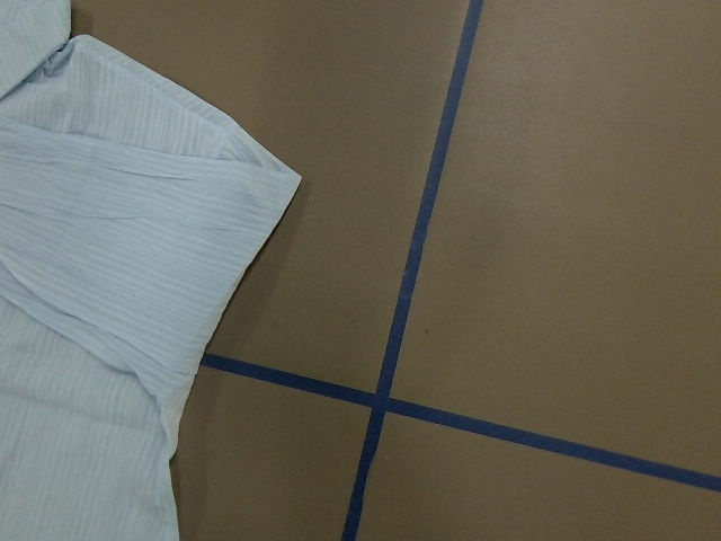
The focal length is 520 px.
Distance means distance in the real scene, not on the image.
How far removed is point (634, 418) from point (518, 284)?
12.3 cm

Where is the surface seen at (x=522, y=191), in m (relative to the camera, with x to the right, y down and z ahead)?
(0.118, -0.058, 0.385)

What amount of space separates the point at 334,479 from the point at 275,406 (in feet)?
0.217

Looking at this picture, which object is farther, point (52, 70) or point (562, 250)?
point (52, 70)

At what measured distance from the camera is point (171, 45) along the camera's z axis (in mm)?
408

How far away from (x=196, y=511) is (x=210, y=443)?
48 millimetres

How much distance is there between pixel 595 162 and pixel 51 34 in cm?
42.7

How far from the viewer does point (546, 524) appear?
36.1 centimetres

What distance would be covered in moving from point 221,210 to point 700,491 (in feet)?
1.286

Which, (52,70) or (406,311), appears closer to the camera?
(406,311)

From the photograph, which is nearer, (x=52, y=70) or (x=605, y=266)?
(x=605, y=266)

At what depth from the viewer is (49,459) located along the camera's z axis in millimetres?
377

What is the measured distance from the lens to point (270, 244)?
38.9 cm

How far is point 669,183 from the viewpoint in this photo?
0.381 meters

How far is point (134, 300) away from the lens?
38.4 cm

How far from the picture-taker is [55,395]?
0.381 metres

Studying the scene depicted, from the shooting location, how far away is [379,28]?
1.319 ft

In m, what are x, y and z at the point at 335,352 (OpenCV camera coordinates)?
(-0.020, 0.061, 0.378)

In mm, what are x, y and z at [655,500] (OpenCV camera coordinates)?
(203, 161, 359)

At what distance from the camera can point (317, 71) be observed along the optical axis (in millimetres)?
401
